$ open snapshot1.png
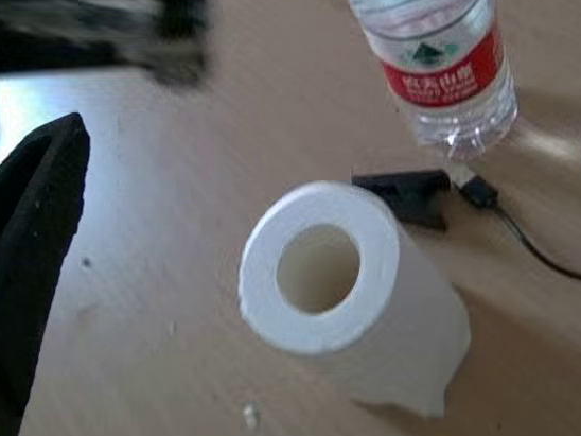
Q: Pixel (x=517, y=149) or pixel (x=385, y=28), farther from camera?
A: Pixel (x=517, y=149).
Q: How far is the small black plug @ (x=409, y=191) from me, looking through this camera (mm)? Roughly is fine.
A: 393 millimeters.
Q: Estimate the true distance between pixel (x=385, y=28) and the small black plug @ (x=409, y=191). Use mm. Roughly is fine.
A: 102 millimeters.
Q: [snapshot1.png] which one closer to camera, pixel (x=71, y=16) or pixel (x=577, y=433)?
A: Pixel (x=71, y=16).
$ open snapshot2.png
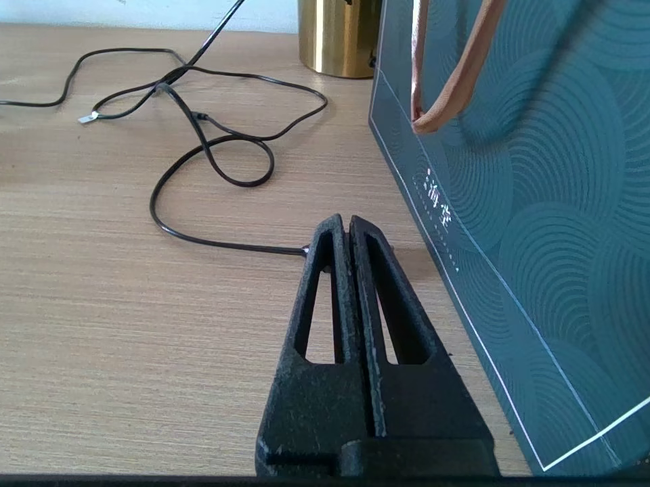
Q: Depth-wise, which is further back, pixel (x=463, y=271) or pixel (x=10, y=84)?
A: Pixel (x=10, y=84).
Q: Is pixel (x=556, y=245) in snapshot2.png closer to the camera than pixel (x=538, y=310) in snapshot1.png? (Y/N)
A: Y.
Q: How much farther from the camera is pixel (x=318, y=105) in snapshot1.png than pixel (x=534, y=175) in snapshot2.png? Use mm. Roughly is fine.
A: 278 millimeters.
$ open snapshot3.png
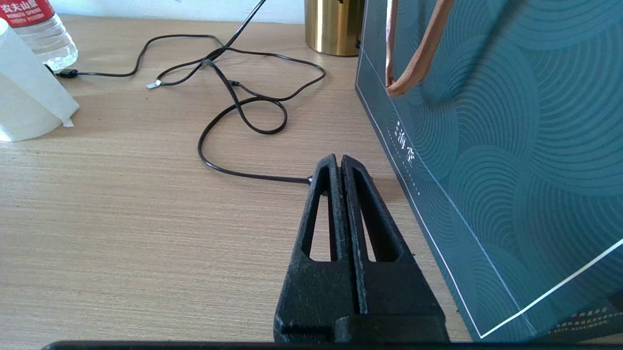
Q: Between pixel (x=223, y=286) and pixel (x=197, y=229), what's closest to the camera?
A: Pixel (x=223, y=286).
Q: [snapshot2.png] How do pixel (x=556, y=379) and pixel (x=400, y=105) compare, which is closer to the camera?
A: Pixel (x=556, y=379).
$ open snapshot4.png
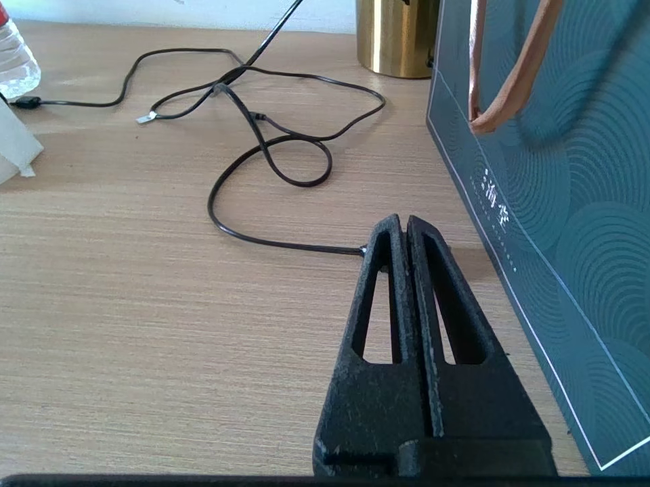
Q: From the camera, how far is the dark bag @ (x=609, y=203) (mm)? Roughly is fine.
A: 158 millimeters.
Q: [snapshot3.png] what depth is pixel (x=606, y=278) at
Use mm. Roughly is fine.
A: 114 millimeters.
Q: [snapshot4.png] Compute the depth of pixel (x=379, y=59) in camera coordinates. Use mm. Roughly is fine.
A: 476 millimeters.
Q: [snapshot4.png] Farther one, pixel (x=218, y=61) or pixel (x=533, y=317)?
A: Pixel (x=218, y=61).
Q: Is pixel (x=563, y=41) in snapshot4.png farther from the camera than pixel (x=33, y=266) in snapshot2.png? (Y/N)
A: N.
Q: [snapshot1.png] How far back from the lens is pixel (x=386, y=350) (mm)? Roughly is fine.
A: 302 millimeters.
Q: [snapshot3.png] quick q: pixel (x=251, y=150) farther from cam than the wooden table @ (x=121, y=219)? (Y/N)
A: Y.
